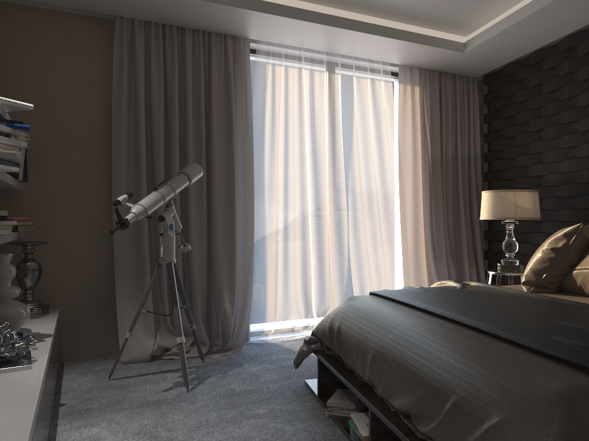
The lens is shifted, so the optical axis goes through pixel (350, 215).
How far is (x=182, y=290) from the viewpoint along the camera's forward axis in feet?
11.0

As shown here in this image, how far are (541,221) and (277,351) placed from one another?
251 centimetres

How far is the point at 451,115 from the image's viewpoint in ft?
16.8

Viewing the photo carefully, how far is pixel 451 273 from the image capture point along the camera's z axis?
496 centimetres

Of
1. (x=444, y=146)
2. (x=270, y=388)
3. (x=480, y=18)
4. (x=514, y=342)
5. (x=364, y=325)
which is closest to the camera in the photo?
(x=514, y=342)

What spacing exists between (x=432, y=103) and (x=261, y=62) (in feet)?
5.77

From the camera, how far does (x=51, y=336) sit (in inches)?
107

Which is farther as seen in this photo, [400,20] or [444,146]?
[444,146]

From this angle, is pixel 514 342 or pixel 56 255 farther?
pixel 56 255

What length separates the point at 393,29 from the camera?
4.15 m

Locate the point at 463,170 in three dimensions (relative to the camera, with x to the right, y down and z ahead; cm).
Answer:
(117, -46, 520)

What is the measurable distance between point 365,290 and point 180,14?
274 cm

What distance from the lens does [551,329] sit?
5.78 feet

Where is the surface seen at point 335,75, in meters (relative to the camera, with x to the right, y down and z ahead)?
(-0.13, -1.25, 4.53)

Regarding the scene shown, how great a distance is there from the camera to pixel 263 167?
4.24 metres

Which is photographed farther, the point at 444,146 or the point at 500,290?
the point at 444,146

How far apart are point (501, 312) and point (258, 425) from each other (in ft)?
4.29

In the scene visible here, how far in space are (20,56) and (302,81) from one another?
2.06 metres

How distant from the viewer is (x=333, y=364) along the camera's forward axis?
2.61m

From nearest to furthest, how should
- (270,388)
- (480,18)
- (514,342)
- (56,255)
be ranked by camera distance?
(514,342) → (270,388) → (56,255) → (480,18)

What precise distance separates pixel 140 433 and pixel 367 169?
2968mm

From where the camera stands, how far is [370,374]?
2133 millimetres

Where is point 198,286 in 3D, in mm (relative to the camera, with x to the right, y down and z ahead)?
(-1137, 530, 3783)
